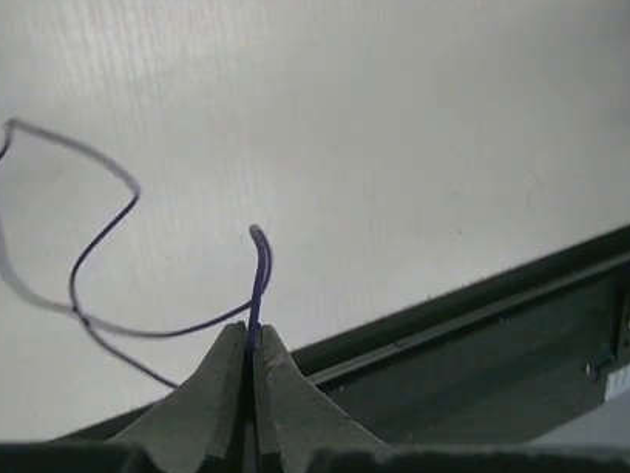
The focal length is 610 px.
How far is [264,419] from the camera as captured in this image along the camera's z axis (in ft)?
0.281

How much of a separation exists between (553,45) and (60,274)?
1.051ft

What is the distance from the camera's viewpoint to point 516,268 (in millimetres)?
443

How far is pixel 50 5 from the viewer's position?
24.7cm

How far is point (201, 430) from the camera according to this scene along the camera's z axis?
0.079 metres

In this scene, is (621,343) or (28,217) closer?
(28,217)

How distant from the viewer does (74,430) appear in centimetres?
31.0

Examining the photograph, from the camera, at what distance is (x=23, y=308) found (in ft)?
0.910

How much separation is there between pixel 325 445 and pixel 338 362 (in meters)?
0.319

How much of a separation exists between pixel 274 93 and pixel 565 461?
0.291 m

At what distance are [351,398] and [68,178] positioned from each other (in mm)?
230

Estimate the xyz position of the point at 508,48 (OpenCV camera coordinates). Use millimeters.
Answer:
(114, -111, 376)

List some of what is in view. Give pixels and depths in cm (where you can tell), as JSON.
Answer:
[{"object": "table", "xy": [406, 71], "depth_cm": 34.5}, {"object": "dark wire", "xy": [261, 274]}]

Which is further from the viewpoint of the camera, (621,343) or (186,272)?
(621,343)

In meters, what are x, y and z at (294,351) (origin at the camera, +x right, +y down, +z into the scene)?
(-0.013, 0.070, 0.367)

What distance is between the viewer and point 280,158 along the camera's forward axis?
12.68 inches

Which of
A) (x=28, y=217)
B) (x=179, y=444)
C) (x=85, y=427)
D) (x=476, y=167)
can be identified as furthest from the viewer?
(x=476, y=167)

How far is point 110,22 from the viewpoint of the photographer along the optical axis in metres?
0.260
